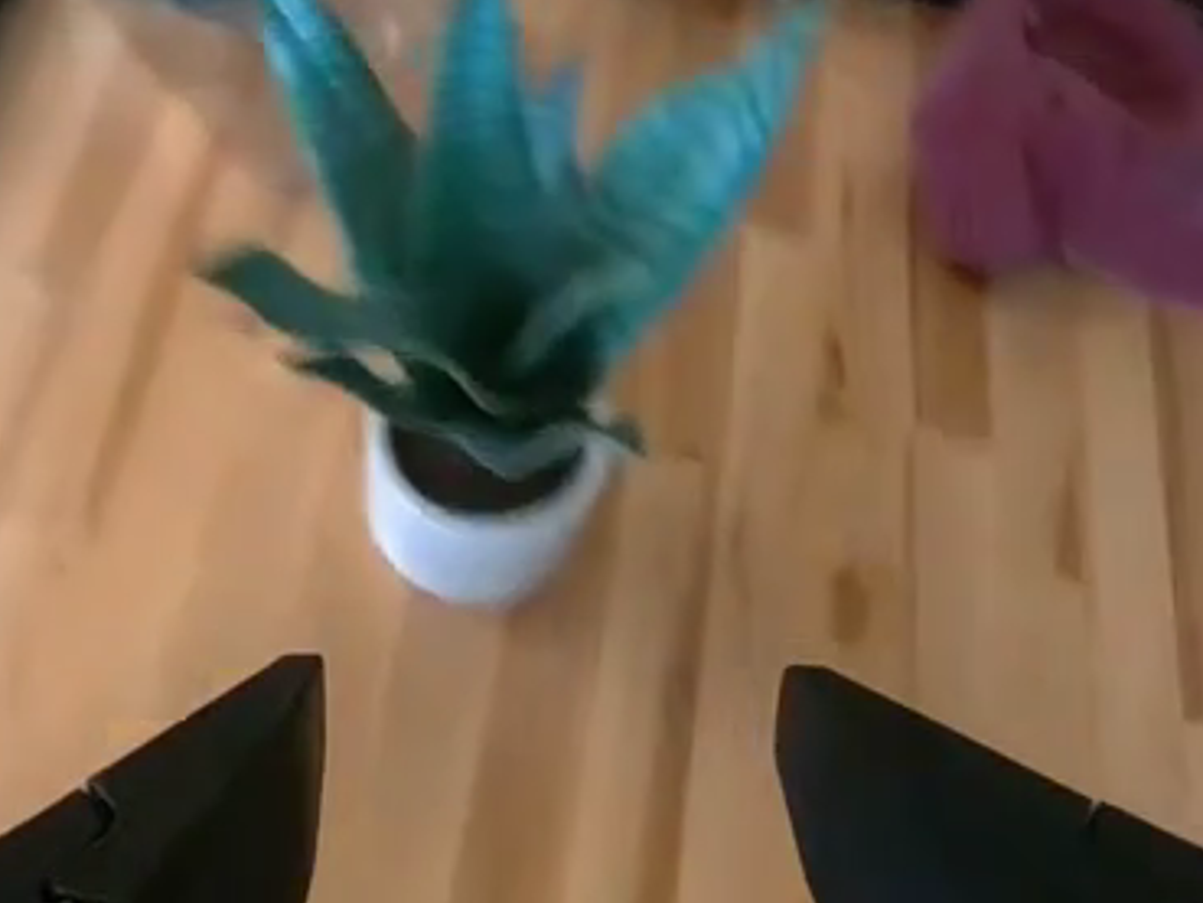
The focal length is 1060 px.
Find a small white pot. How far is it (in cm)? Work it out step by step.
Location: (477, 559)
Edge pixels: (366, 503), (583, 529)
Apparent size = sqrt((583 - 366)^2 + (529 - 503)^2) = 219 px
Physical size: about 9.1 cm
Depth = focal length * physical size / apparent size = 1060 * 9.1 / 219 = 44.0 cm
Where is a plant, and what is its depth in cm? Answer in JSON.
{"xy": [526, 259], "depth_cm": 33.7}
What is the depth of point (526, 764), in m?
0.438
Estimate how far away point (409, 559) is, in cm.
44.7
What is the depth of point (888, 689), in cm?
46.7
